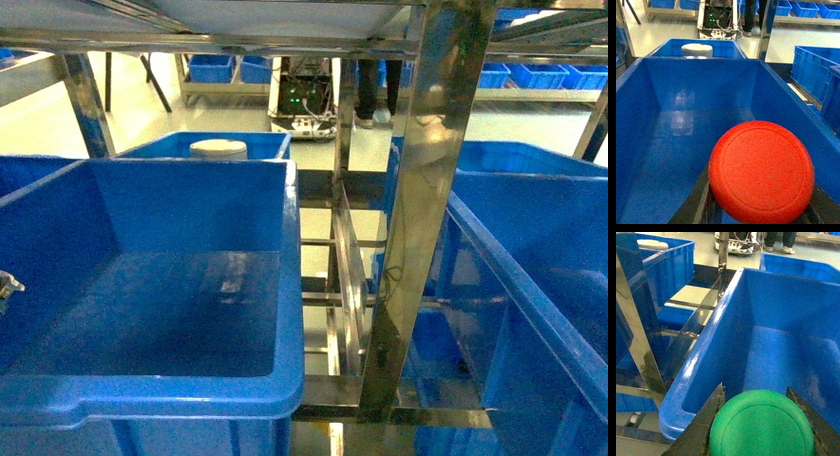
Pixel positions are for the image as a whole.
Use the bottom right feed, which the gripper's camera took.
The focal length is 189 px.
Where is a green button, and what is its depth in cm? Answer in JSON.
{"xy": [761, 428], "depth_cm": 6.7}
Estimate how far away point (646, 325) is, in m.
0.252
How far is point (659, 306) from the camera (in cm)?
59.7
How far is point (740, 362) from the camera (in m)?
0.470
